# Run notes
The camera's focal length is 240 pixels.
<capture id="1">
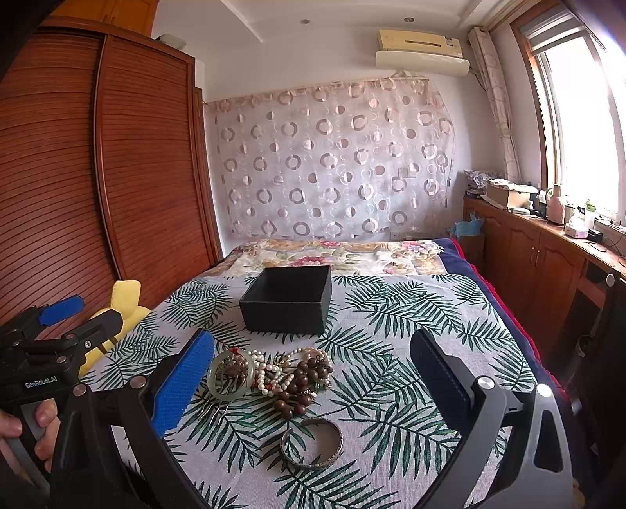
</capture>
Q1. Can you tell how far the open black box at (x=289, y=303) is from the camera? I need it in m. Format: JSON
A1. {"value_m": 0.33}

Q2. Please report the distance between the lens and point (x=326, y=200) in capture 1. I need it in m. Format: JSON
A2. {"value_m": 2.16}

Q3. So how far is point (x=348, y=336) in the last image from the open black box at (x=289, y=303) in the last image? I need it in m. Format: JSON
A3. {"value_m": 0.10}

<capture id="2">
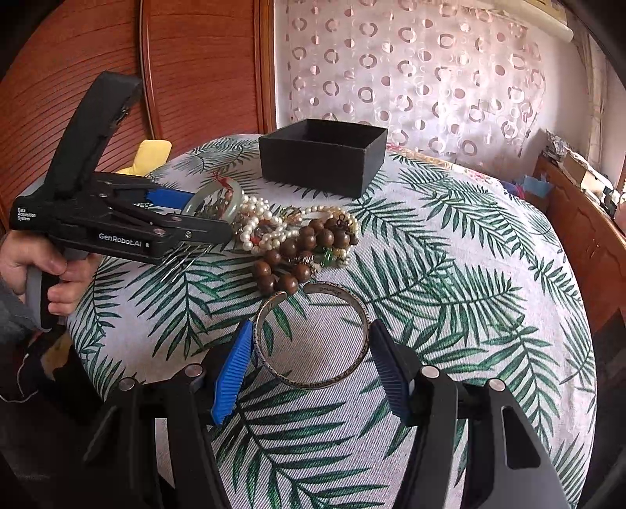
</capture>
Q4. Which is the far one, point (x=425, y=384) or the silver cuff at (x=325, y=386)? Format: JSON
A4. {"value": "silver cuff at (x=325, y=386)"}

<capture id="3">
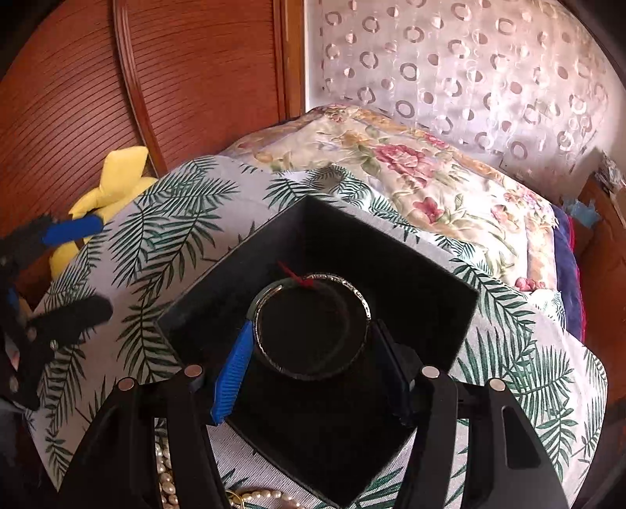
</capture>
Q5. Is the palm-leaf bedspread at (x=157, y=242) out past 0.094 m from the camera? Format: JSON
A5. {"value": true}

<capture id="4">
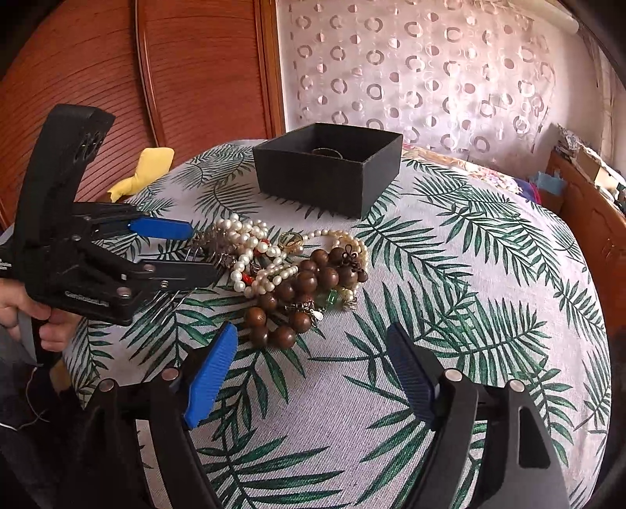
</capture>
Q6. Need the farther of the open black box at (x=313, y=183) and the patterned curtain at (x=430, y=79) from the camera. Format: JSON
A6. {"value": "patterned curtain"}

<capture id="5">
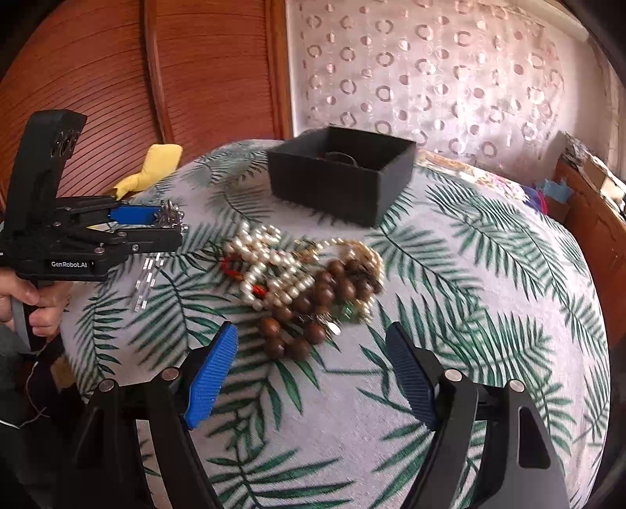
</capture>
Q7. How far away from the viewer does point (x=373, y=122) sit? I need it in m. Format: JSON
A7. {"value_m": 1.79}

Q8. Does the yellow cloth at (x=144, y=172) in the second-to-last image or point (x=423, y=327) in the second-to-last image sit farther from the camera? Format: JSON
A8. {"value": "yellow cloth at (x=144, y=172) in the second-to-last image"}

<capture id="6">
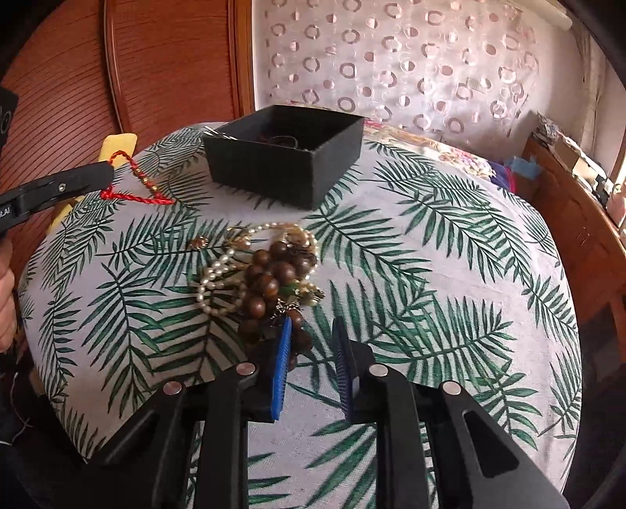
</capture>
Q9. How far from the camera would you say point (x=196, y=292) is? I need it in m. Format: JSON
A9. {"value_m": 0.15}

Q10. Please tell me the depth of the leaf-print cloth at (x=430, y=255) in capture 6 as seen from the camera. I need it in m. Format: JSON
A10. {"value_m": 0.18}

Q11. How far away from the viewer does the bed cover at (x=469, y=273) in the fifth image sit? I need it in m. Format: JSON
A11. {"value_m": 0.17}

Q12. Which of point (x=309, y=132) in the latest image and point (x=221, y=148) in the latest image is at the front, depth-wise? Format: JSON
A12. {"value": "point (x=221, y=148) in the latest image"}

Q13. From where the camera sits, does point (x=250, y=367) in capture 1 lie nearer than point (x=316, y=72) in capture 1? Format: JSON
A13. {"value": true}

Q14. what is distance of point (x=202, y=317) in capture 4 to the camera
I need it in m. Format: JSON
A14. {"value_m": 0.15}

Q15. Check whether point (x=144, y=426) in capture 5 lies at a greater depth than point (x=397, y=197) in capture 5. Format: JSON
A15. {"value": false}

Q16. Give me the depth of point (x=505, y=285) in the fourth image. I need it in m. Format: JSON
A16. {"value_m": 0.15}

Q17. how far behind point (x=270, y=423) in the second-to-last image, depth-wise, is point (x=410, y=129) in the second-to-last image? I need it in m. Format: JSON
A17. {"value_m": 1.56}

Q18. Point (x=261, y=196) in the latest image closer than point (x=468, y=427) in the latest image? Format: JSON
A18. {"value": false}

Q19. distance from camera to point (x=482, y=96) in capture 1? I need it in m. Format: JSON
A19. {"value_m": 1.44}

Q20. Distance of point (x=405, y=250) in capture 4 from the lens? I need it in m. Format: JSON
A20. {"value_m": 0.19}

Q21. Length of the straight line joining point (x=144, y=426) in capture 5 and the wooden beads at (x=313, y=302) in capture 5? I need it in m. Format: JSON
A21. {"value_m": 0.14}

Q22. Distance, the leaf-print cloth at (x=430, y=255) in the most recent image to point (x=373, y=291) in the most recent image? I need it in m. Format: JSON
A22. {"value_m": 0.06}

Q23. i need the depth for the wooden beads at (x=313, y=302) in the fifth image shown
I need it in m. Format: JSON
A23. {"value_m": 0.14}

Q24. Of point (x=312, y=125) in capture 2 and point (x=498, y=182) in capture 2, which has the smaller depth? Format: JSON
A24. {"value": "point (x=312, y=125) in capture 2"}

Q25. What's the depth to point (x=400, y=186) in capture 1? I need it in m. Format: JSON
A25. {"value_m": 1.99}

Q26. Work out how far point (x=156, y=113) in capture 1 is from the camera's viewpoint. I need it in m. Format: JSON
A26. {"value_m": 0.86}

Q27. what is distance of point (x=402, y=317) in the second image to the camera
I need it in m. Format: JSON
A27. {"value_m": 0.15}

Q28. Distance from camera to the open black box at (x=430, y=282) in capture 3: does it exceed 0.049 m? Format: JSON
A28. {"value": true}

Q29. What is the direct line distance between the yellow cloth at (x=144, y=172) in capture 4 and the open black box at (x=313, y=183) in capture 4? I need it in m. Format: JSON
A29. {"value_m": 0.57}

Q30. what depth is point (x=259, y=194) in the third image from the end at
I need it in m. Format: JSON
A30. {"value_m": 0.27}

